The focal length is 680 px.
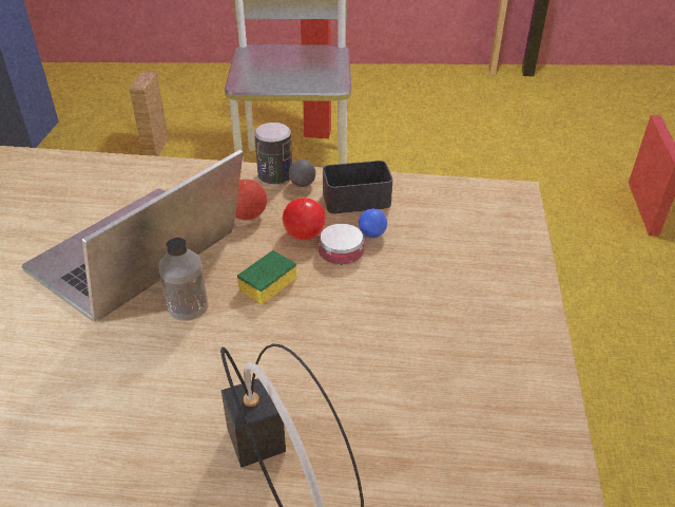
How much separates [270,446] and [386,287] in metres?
0.383

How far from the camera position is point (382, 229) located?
1261 mm

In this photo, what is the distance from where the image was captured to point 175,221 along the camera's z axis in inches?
43.99

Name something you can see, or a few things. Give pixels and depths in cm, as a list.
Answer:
- can [341,244]: 121.8 cm
- laptop [139,241]: 107.0 cm
- bottle [182,281]: 106.5 cm
- ball [372,223]: 125.2 cm

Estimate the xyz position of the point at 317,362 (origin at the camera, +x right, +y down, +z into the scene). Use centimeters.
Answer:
(-3.0, 16.9, 105.0)

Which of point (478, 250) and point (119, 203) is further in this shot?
point (119, 203)

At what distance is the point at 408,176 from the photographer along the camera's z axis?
1451mm

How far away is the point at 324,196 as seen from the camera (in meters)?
1.379

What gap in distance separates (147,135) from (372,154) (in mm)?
936

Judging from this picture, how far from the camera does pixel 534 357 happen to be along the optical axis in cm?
105.9

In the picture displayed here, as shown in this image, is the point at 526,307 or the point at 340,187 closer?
the point at 526,307

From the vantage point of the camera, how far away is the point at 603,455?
1.755 meters

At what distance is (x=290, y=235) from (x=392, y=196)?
253 millimetres

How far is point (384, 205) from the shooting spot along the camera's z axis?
1.356 meters

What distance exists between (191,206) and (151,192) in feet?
0.947

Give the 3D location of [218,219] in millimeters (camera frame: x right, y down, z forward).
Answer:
(-214, -62, 1227)

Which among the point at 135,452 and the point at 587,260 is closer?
the point at 135,452

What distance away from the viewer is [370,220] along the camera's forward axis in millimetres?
1252
